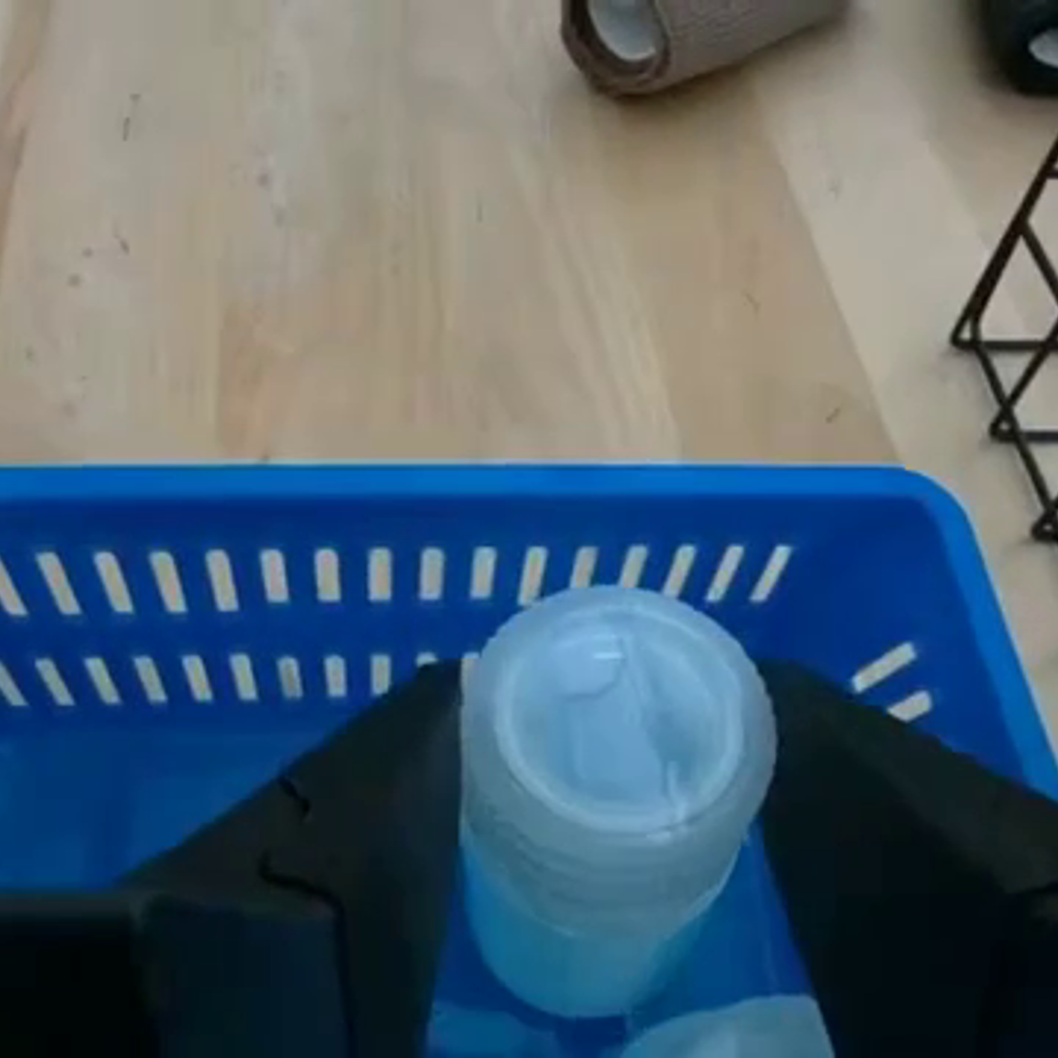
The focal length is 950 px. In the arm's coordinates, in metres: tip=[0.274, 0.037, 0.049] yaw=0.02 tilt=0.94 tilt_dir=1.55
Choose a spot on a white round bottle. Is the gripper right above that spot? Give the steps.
White round bottle: at (615, 753)
Spot straight below the gripper: (601, 695)
Gap right in the picture ≈ 0.000 m
Gap up in the picture ≈ -0.011 m
Picture right, in the arm's axes = (cos(yaw), sin(yaw)) = (cos(0.02), sin(0.02)) = (1.000, 0.020)
Picture up, in the arm's axes = (-sin(yaw), cos(yaw)) = (-0.020, 1.000)
Move = gap right × picture right + gap up × picture up = 0.000 × (1.000, 0.020) + (-0.011) × (-0.020, 1.000) = (0.000, -0.011) m
Goal = tip + move = (0.274, 0.037) + (0.000, -0.011) = (0.274, 0.026) m
Length of the move = √(0.000² + (-0.011)²) = 0.011 m
Lined up (within 0.02 m)? 0.011 < 0.02, so yes
